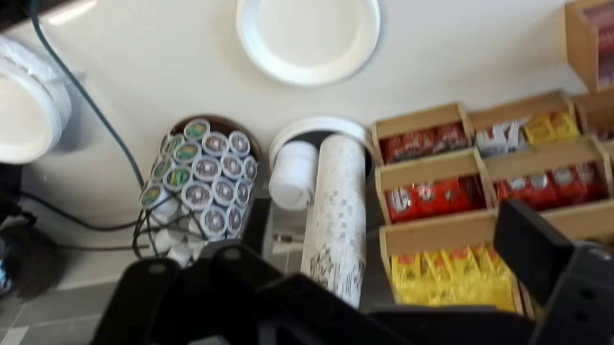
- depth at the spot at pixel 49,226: 110 cm
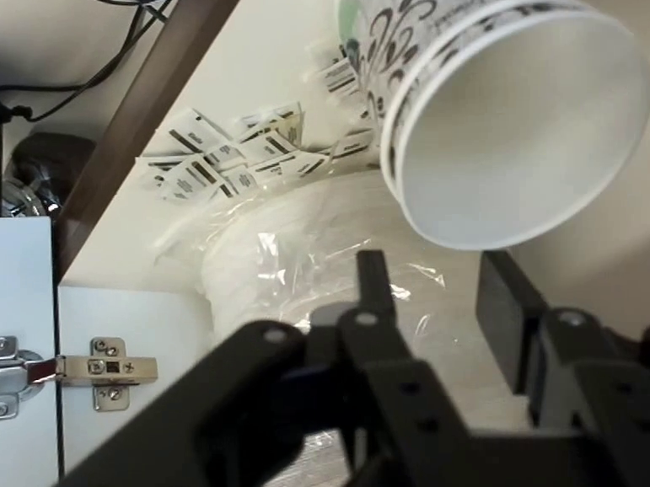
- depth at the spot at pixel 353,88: 35 cm
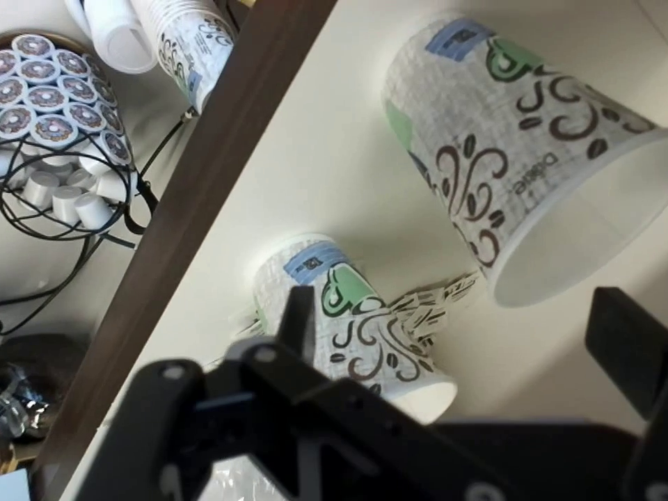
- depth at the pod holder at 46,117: 64 cm
